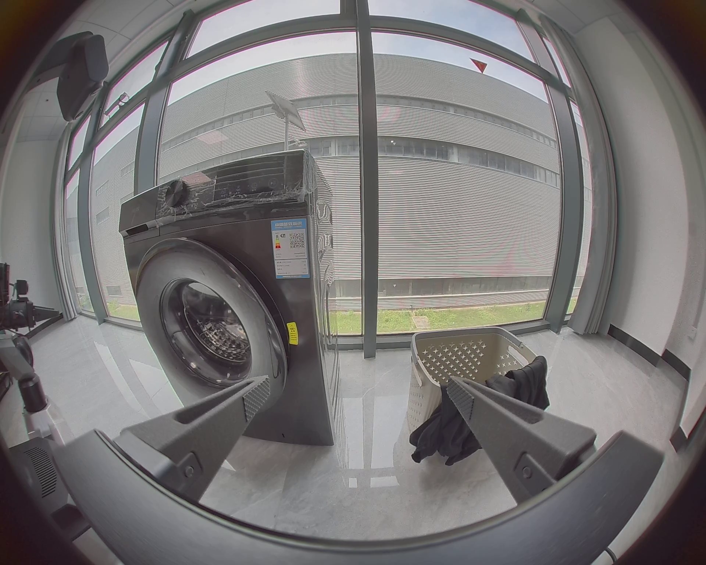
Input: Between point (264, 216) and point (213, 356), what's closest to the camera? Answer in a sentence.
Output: That's point (264, 216).
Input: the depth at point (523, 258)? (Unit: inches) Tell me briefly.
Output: Close to 39.9 inches.
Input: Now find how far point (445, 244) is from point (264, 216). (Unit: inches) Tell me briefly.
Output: roughly 37.8 inches
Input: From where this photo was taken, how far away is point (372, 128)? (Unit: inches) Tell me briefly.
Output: Approximately 27.2 inches.
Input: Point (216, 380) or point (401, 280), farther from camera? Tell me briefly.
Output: Point (401, 280), I'd say.
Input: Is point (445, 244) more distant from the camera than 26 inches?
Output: yes
